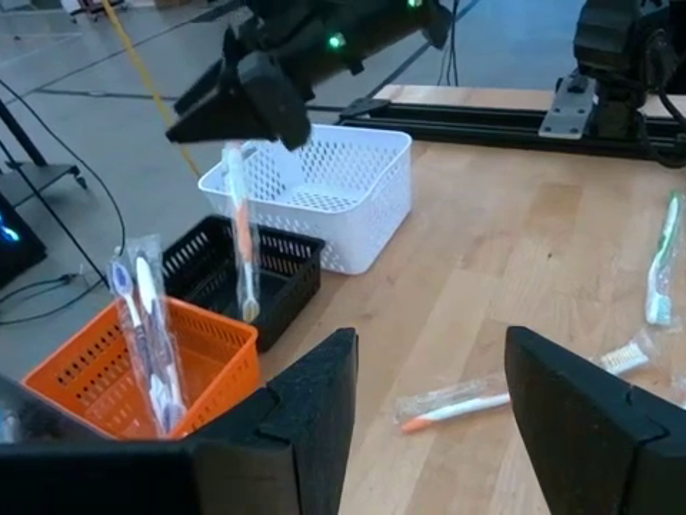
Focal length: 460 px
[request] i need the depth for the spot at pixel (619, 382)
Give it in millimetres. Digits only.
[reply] 72
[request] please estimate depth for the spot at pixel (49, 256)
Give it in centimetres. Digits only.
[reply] 228.9
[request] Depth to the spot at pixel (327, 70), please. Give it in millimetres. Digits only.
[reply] 328
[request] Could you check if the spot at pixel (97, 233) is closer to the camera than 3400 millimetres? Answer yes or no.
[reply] yes
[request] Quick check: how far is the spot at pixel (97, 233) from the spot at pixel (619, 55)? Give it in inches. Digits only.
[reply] 94.4
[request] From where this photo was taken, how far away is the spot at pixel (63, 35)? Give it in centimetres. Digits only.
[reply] 546.7
